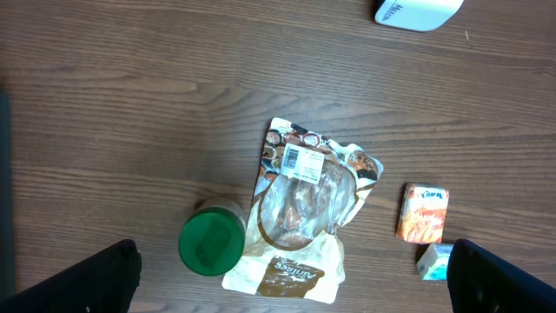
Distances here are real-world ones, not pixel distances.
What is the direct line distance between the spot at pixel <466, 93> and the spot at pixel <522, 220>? 20.6 cm
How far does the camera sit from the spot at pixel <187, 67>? 35.2 cm
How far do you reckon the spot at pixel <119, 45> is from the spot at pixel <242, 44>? 15.1 cm
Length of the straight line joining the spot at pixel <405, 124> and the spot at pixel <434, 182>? 9.2 cm
